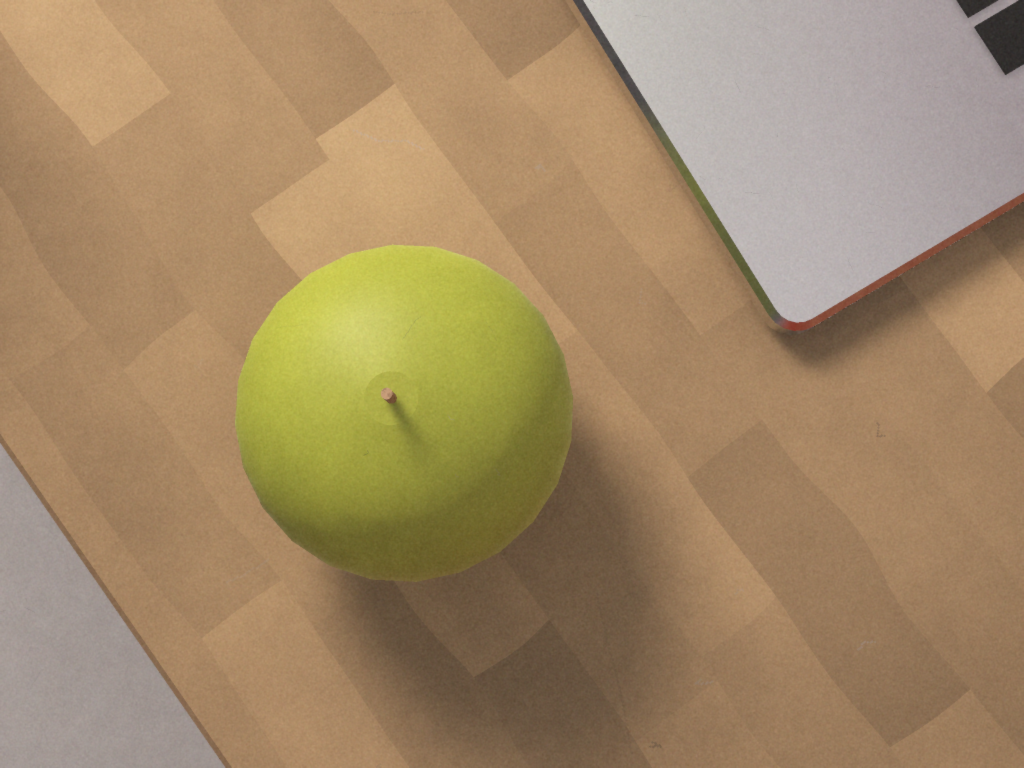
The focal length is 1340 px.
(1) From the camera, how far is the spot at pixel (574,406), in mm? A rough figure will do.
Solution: 373 mm
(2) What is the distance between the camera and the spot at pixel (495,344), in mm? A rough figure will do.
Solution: 304 mm
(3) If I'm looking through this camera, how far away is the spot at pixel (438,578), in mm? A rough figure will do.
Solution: 368 mm
